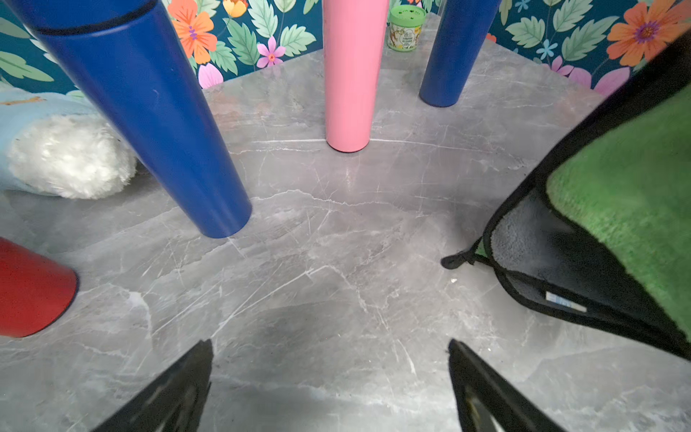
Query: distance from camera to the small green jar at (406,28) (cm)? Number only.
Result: 47.3
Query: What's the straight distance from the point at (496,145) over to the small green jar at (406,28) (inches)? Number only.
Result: 11.6
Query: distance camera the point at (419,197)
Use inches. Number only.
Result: 11.9
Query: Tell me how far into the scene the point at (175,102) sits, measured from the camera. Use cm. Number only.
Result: 16.0
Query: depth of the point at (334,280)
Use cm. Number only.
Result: 24.6
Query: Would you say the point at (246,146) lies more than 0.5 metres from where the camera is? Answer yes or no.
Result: No.
